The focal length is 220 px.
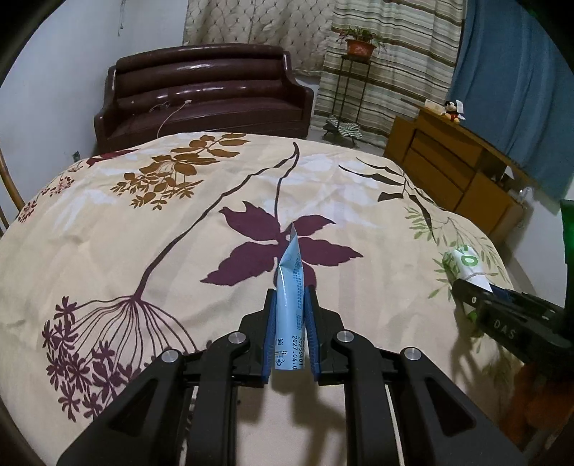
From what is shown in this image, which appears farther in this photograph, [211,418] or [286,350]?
[286,350]

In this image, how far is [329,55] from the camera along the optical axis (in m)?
1.765

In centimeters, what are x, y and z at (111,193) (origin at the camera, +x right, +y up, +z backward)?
(-22.7, 6.0, -20.6)

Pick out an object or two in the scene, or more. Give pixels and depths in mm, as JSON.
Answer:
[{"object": "light blue sachet wrapper", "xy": [290, 287], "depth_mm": 115}, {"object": "dark brown leather sofa", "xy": [205, 97], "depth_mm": 1605}, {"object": "plant stand", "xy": [355, 82], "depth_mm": 1745}, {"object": "floral bedspread", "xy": [144, 215], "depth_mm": 188}]

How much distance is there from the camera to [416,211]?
0.836ft

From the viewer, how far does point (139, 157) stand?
0.280m

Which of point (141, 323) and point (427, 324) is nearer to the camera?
point (141, 323)

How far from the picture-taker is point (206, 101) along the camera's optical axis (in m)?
1.626

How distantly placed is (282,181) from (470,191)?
1.479m

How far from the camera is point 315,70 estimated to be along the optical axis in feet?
6.364

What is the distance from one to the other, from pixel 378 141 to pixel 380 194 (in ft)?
7.628

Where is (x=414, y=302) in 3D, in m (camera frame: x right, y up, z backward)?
(0.105, -0.052, -0.160)

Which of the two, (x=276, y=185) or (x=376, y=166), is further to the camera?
(x=376, y=166)

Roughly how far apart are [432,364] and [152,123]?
1813 millimetres

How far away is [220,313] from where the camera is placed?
0.441ft

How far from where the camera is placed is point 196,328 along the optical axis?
0.406 feet

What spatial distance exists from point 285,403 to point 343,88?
2.475 metres

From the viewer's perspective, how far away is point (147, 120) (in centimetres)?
125.2
